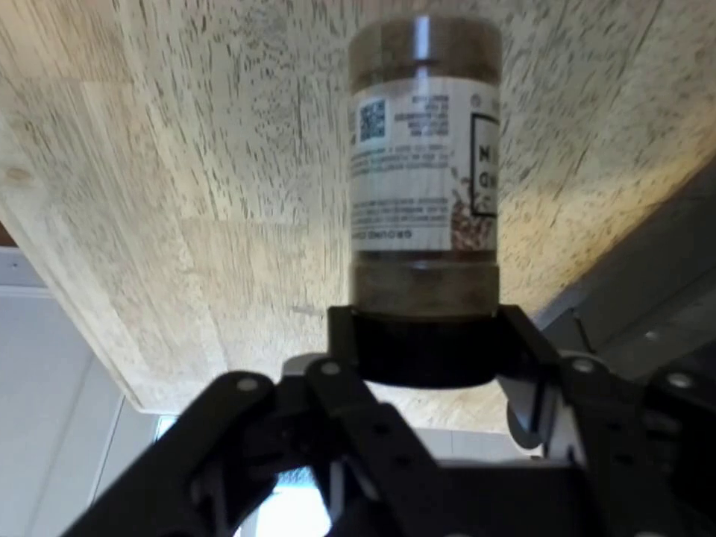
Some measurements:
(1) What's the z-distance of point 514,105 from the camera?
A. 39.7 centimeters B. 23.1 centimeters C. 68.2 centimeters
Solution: B. 23.1 centimeters
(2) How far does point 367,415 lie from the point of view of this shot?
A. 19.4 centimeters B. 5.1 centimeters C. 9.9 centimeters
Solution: C. 9.9 centimeters
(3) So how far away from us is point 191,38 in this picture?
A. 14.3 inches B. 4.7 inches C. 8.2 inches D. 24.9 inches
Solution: C. 8.2 inches
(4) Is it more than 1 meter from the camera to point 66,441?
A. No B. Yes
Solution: B. Yes
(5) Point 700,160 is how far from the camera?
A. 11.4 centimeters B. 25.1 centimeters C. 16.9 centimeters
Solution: B. 25.1 centimeters
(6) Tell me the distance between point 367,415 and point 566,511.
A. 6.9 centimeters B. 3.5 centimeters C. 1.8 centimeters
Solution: B. 3.5 centimeters
